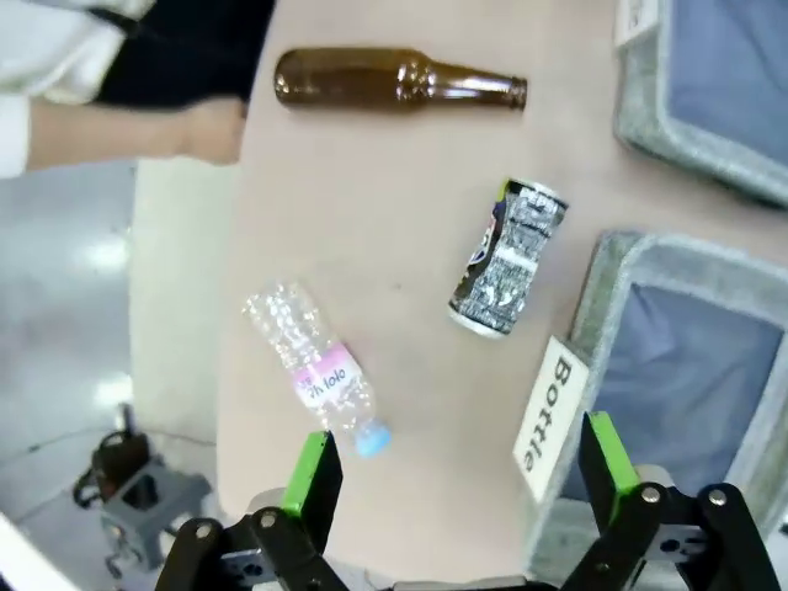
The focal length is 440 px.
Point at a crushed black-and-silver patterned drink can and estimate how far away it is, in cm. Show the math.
Position in the image: (488, 301)
Edge pixels: (474, 330), (541, 186)
Apparent span = √((541 − 474)² + (330 − 186)²) = 159 px
True span ≈ 10.9 cm
Distance = focal length × true span / apparent span = 440 × 10.9 / 159 = 30.2 cm
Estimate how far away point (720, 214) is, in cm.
28.9
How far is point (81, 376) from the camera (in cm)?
162.0
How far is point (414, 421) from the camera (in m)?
0.388
